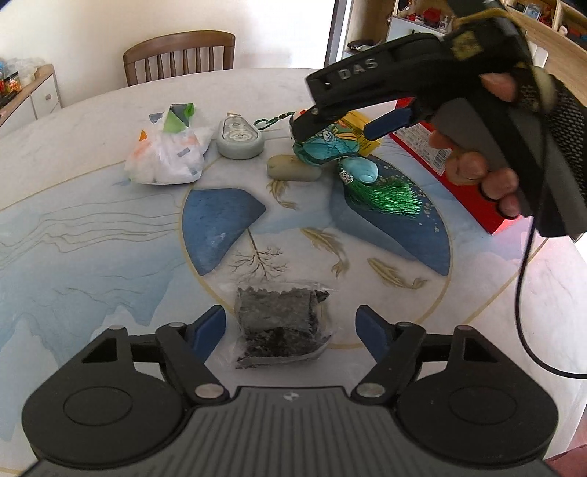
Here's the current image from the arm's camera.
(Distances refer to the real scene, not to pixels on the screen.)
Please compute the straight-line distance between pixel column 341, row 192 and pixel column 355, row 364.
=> 16.2 cm
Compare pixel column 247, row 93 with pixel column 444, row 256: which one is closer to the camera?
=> pixel column 444, row 256
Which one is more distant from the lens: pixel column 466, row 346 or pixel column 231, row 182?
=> pixel column 231, row 182
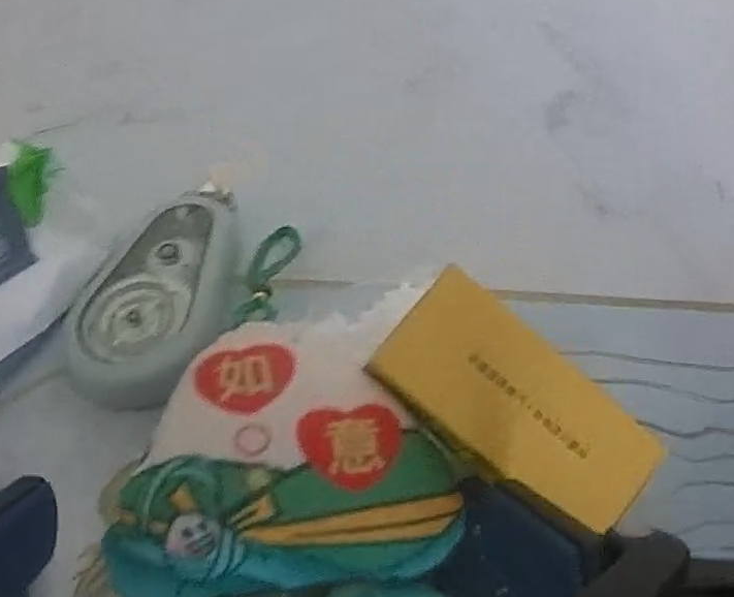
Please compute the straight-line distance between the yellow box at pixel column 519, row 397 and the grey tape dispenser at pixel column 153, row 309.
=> 12.2 cm
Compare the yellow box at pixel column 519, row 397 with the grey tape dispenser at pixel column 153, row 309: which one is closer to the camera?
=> the yellow box
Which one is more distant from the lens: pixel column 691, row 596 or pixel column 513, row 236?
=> pixel column 513, row 236
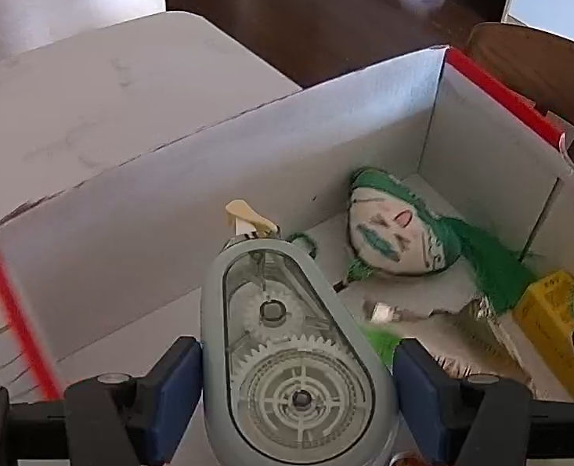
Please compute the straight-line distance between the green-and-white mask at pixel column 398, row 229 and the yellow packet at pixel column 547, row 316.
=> 10.2 cm
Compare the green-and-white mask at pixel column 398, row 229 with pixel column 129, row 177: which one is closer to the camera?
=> pixel column 129, row 177
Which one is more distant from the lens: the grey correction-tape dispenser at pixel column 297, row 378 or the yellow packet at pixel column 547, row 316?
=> the yellow packet
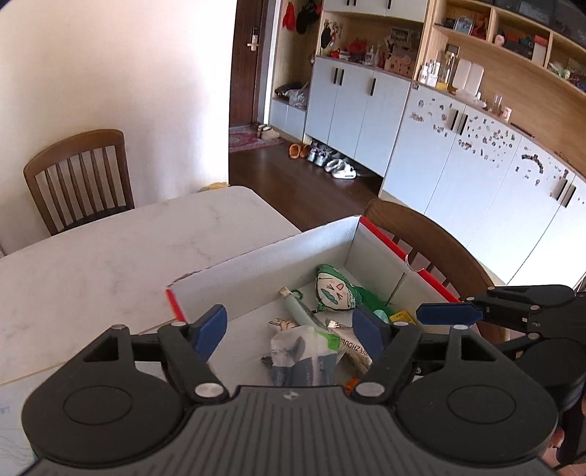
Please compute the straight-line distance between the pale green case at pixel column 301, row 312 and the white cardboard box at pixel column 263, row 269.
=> 7.2 cm
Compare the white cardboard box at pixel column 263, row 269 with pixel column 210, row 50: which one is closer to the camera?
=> the white cardboard box at pixel column 263, row 269
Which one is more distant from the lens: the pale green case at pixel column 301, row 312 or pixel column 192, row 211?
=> pixel column 192, row 211
